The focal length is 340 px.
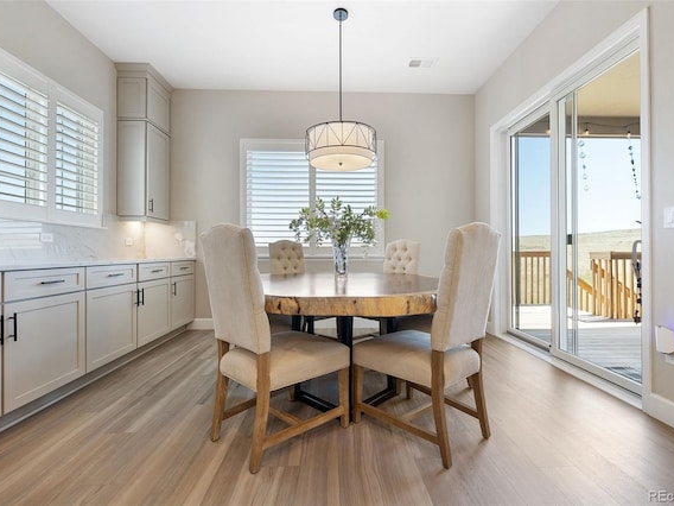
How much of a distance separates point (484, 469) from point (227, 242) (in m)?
1.47

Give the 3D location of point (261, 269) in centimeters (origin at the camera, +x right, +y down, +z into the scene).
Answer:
(-94, 20, 428)

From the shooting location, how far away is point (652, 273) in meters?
1.89

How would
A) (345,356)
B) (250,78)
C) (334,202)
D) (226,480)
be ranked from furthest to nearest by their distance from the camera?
(250,78)
(334,202)
(345,356)
(226,480)

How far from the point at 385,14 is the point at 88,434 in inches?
140

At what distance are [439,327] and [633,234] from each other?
2.00 metres

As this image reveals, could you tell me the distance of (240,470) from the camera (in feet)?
4.81

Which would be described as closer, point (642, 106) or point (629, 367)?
point (642, 106)

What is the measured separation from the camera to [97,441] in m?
1.74

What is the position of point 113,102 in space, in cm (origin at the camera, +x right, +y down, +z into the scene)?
(-237, -159, 365)

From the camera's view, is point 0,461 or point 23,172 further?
point 23,172

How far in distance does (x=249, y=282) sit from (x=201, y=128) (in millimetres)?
3478

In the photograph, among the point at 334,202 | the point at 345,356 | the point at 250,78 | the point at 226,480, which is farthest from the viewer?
the point at 250,78

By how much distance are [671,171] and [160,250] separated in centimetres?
460

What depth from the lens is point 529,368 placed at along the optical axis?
8.91 ft

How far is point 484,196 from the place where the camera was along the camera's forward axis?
4.00 m

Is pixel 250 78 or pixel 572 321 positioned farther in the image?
pixel 250 78

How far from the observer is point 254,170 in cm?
419

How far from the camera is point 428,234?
426 centimetres

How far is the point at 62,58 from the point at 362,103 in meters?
2.97

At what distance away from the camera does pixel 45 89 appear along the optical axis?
274 cm

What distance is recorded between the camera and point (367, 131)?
252 centimetres

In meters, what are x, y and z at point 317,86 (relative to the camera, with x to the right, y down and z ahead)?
(-0.23, -2.01, 4.08)
